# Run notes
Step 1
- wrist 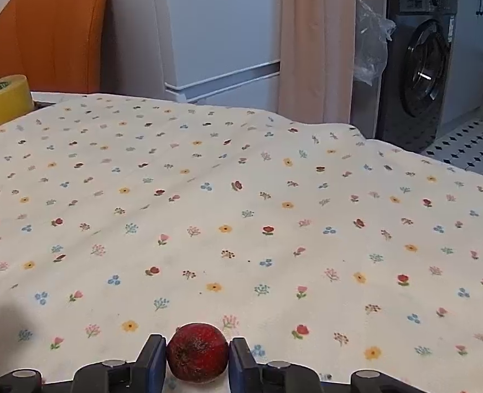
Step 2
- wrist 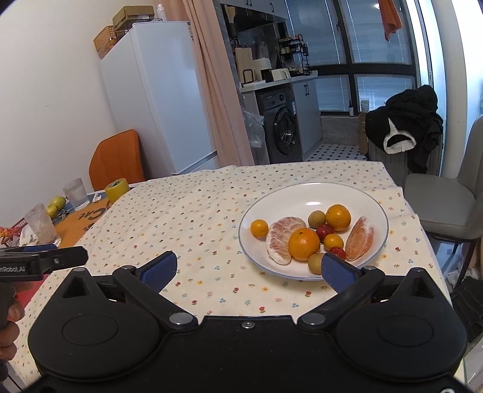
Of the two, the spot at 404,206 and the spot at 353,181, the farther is the spot at 353,181.
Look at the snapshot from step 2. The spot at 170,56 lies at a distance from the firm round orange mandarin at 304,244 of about 1.17m.
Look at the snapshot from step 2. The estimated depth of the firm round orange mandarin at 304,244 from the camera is 0.27m.
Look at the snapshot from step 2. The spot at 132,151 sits 1.08m from the camera.
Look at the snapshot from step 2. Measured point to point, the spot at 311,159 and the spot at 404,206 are 2.13m apart.
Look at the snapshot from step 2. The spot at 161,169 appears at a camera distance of 1.17m.
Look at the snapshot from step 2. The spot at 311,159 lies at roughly 2.36m from the camera.
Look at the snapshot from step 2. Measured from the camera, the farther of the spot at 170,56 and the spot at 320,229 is the spot at 170,56.
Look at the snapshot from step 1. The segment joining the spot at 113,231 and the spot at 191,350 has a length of 0.12m.
